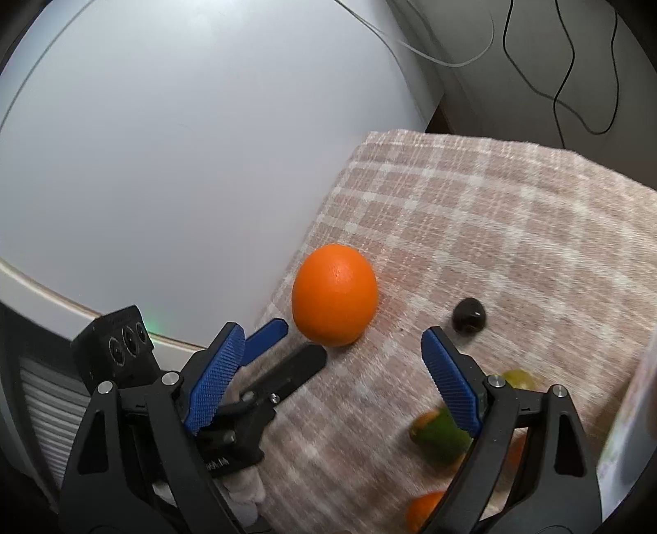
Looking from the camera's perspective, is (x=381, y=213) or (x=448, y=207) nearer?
(x=448, y=207)

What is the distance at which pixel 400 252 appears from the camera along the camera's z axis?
0.20 m

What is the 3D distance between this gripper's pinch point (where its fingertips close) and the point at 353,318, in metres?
0.04

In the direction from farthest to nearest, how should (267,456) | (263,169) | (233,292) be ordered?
(233,292) → (263,169) → (267,456)

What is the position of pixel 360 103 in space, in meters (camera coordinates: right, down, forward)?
(0.042, -0.216, 0.303)

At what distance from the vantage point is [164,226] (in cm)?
20.7

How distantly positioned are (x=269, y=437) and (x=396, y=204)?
0.853ft

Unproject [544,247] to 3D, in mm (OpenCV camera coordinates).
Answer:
(149, -9, 129)

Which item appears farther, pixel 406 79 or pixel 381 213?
pixel 406 79

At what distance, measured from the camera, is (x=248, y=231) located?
10.58 inches

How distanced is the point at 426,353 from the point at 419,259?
0.10 meters

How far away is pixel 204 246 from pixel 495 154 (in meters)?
0.30

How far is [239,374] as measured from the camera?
0.27 metres

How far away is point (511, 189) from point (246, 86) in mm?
266

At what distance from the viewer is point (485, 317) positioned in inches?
5.22

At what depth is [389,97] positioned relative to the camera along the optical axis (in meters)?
0.33

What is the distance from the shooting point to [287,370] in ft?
0.41

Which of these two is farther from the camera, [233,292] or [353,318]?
[233,292]

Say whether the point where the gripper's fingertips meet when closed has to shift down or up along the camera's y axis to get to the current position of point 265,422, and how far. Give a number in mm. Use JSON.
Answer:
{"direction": "down", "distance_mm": 44}

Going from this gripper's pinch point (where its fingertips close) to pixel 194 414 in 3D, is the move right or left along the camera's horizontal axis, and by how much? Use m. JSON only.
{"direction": "left", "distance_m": 0.042}

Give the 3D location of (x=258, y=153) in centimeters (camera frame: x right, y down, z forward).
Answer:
(-7.6, -11.2, 24.5)

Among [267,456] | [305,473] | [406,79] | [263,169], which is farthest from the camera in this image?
[406,79]

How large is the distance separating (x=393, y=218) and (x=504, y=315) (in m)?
0.13

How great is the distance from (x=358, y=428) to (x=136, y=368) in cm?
16.3

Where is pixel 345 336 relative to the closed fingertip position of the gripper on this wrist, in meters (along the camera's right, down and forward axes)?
(0.010, 0.018, 0.044)

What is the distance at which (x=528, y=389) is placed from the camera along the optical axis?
0.302ft

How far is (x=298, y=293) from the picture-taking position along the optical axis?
0.18 m
